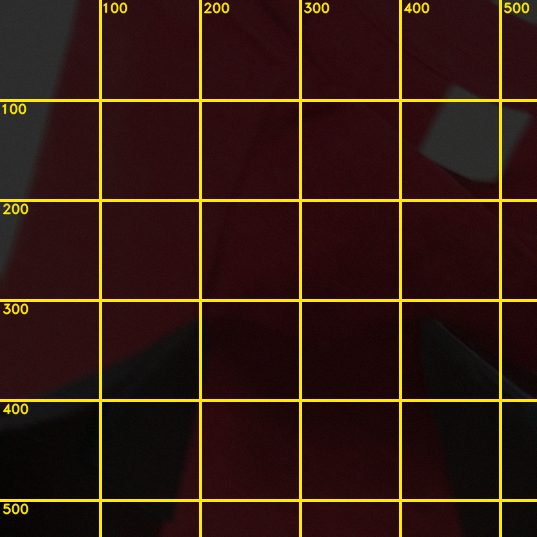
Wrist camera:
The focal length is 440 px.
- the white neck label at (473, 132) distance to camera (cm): 13.6
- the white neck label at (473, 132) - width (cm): 2.6
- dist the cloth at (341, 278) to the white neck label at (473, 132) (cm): 6.1
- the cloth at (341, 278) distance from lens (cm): 13.8
